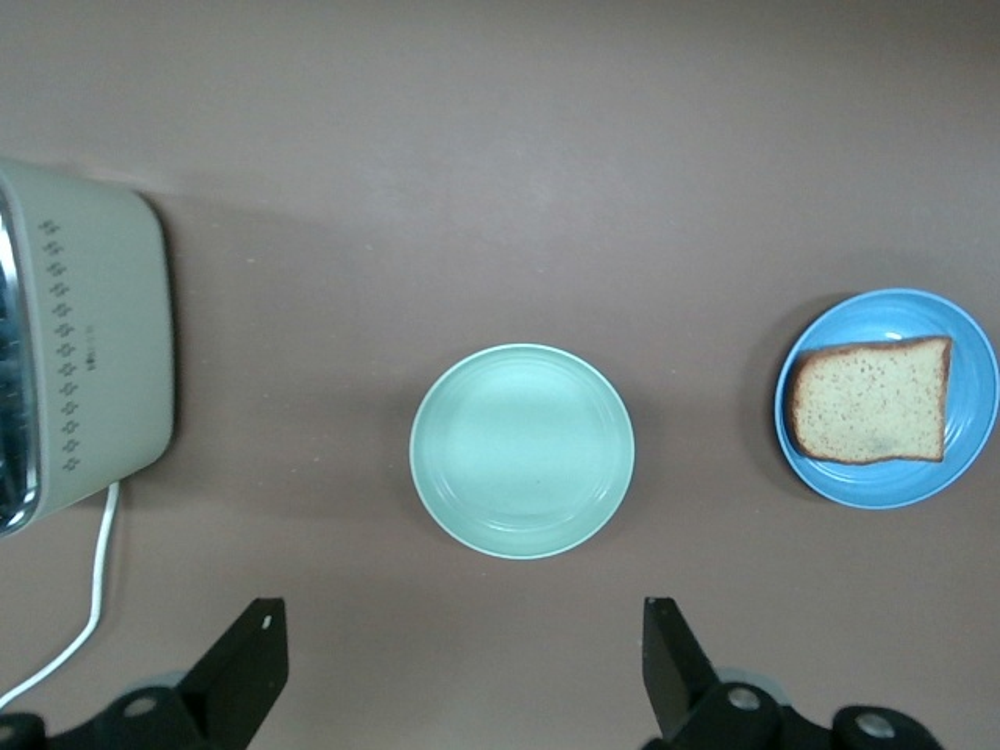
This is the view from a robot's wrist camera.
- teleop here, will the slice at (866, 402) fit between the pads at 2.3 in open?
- no
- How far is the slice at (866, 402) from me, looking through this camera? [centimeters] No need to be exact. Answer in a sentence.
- Measured from the camera, the slice at (866, 402) is 52 cm away.
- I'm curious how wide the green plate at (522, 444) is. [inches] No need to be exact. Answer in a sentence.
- For the green plate at (522, 444), the width is 8 in.
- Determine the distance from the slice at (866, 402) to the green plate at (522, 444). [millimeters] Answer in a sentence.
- The Euclidean distance from the slice at (866, 402) to the green plate at (522, 444) measures 303 mm.
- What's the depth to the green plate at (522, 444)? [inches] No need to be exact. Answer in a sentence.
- The green plate at (522, 444) appears at a camera distance of 22 in.
